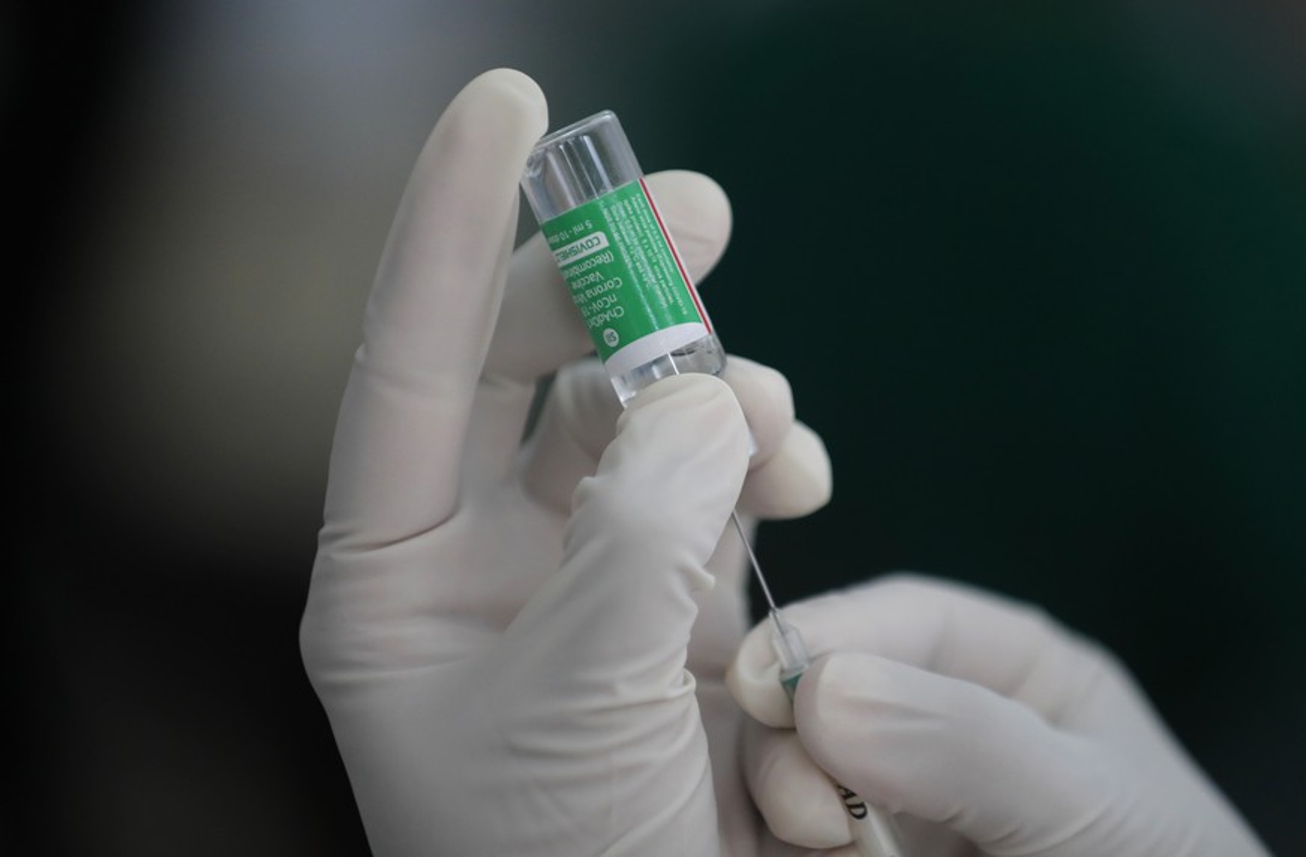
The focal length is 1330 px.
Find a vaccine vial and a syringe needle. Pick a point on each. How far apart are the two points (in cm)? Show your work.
Vaccine vial: at (618, 257), depth: about 20.7 cm
Syringe needle: at (753, 560), depth: about 21.9 cm
Difference in the image plane: about 5.3 cm
Depth difference = 21.9 - 20.7 = 1.2 cm
Straight-line distance = sqrt(difference in the image plane^2 + depth difference^2) = sqrt(5.3^2 + 1.2^2) = 5.4 cm
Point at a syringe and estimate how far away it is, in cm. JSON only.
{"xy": [792, 670], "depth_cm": 22.5}
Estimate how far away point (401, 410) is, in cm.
21.4
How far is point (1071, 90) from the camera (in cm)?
31.6
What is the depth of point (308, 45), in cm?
26.9
